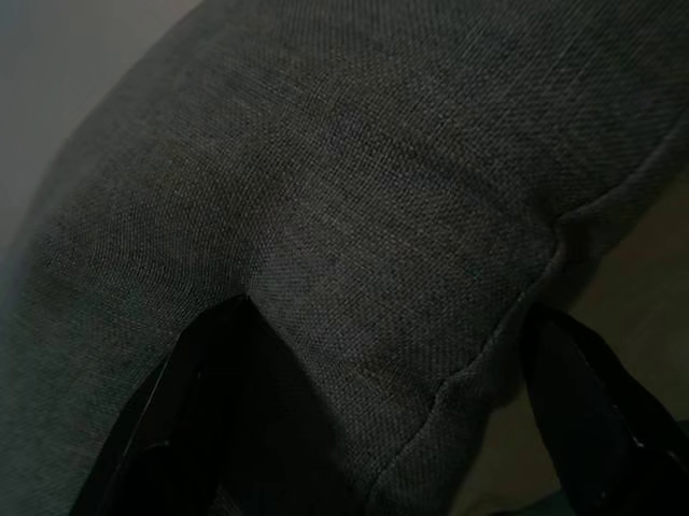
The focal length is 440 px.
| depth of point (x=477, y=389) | 85 mm |
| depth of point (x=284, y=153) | 92 mm |
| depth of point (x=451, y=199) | 79 mm |
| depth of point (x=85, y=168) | 109 mm |
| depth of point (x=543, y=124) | 75 mm |
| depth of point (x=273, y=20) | 96 mm |
